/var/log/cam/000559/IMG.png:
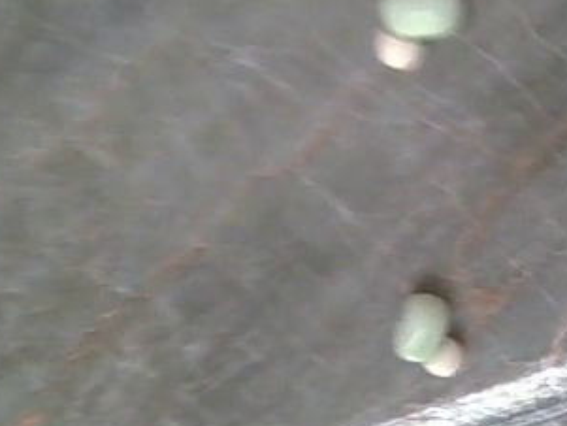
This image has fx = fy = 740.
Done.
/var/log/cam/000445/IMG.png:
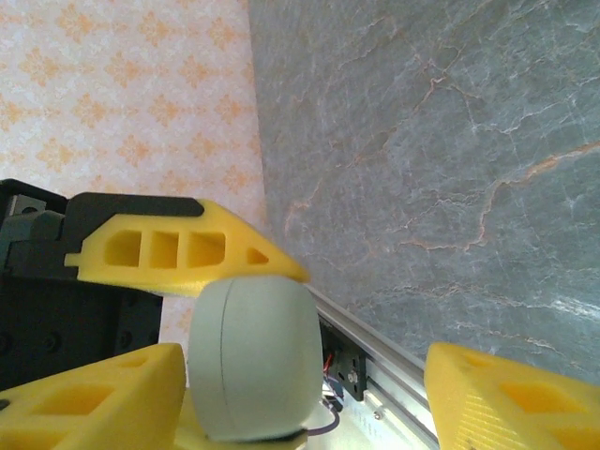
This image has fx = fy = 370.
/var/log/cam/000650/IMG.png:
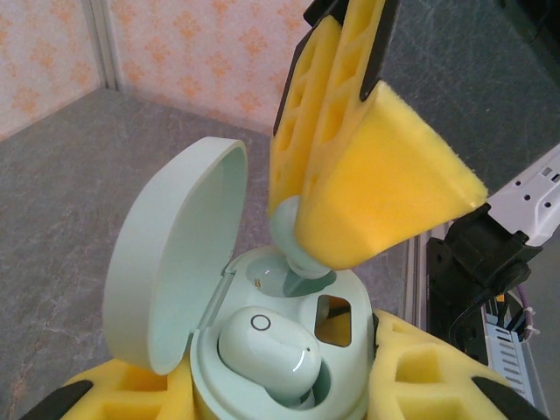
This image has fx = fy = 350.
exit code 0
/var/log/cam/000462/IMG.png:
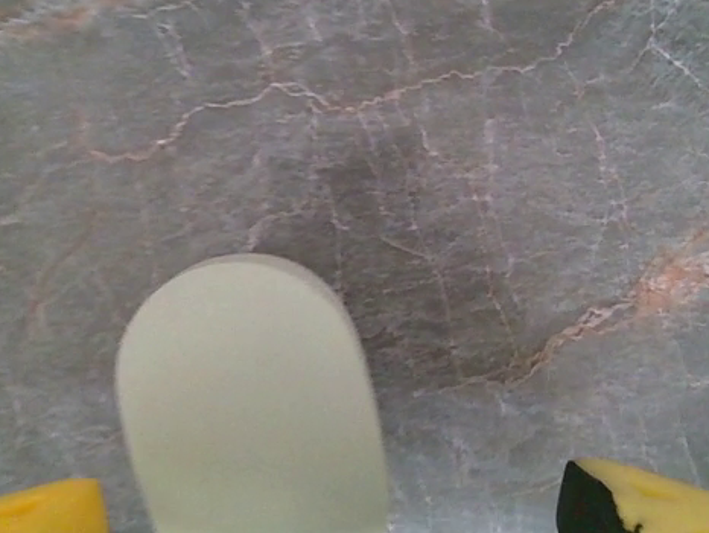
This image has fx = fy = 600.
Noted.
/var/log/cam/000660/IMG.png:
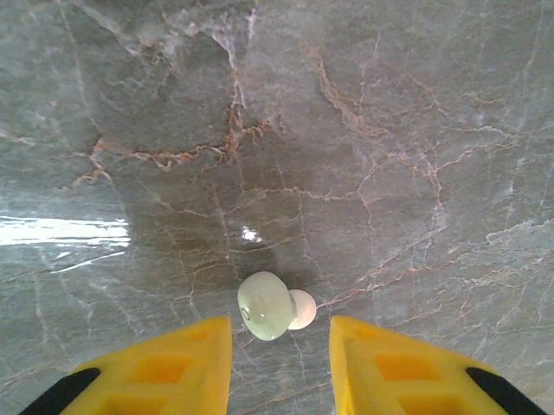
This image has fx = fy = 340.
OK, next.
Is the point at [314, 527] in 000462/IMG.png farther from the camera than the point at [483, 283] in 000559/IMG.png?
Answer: no
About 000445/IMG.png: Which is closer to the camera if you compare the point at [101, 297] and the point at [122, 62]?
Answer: the point at [101, 297]
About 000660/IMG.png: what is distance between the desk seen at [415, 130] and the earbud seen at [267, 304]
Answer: 2.6 inches
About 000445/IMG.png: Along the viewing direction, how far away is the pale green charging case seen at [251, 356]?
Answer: 3.2 inches
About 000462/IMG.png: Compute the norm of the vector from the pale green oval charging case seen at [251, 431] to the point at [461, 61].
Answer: 3.0 inches
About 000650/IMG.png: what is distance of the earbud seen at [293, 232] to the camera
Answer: 3.2 inches
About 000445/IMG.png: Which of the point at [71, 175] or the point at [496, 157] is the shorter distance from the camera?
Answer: the point at [496, 157]
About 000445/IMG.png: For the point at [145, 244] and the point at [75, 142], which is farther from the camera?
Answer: the point at [75, 142]
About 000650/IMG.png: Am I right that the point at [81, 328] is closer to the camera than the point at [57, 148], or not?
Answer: yes
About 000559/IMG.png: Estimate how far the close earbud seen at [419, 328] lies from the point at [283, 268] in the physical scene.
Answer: 2.0 inches
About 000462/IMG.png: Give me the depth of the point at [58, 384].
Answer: 4.6 inches
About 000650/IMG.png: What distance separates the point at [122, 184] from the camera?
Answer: 21.9 inches
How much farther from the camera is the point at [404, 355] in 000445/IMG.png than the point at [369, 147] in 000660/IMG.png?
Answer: 10.5 inches
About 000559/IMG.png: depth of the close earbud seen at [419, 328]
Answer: 8.4 inches
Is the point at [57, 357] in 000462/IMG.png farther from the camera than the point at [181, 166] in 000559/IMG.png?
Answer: no
